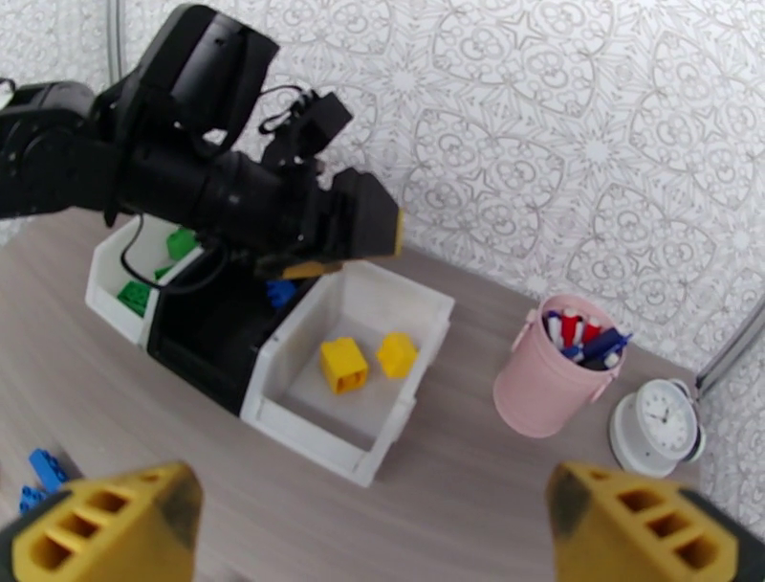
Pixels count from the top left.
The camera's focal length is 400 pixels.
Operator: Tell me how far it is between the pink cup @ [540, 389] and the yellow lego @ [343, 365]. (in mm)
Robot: My estimate is 178 millimeters.
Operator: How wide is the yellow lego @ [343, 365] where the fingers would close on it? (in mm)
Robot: It measures about 40 millimeters.
